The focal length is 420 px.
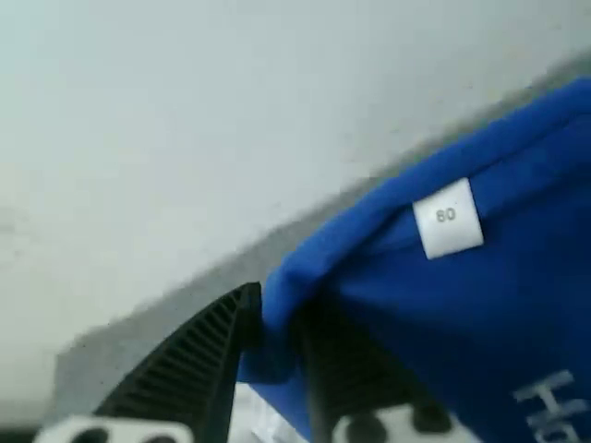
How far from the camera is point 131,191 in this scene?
19.91 inches

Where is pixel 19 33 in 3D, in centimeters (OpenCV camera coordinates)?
(-26.7, -18.4, 40.5)

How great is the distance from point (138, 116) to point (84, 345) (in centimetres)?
37.1

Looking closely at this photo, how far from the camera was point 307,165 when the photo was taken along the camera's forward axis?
0.537 meters

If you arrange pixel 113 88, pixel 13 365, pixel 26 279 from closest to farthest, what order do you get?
pixel 113 88 < pixel 26 279 < pixel 13 365

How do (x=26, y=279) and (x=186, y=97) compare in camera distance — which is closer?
(x=186, y=97)

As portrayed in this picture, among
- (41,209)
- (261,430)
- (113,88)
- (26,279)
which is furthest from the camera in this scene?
(26,279)

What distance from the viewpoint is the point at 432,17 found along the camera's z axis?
46.2cm

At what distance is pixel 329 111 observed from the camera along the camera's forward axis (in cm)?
49.9

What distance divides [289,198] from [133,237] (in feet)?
0.692

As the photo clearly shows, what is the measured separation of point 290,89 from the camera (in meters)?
0.475

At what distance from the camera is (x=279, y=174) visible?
0.537 meters

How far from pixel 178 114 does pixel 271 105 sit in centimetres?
10.5

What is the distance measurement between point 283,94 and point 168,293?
32.6 centimetres

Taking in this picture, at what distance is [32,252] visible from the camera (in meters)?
0.536

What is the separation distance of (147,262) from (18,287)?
176 millimetres

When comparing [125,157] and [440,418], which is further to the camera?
[125,157]

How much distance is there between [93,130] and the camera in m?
0.460

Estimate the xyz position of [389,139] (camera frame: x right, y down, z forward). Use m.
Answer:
(0.123, -0.106, 0.536)

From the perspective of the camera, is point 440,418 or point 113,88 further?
point 113,88

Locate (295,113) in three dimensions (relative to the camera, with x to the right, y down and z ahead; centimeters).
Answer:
(0.2, -12.8, 49.1)

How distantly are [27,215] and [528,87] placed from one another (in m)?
0.622

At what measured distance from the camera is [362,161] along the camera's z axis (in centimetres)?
54.6
